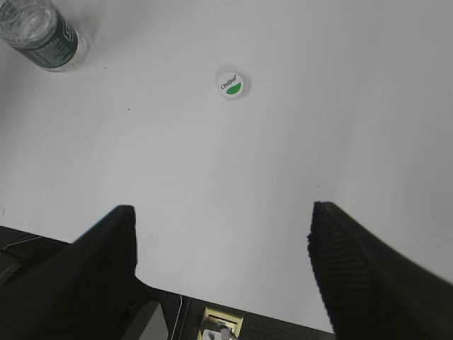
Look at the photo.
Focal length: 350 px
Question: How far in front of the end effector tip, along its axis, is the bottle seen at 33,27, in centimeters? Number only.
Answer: 24.8

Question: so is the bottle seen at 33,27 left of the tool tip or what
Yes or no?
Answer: yes

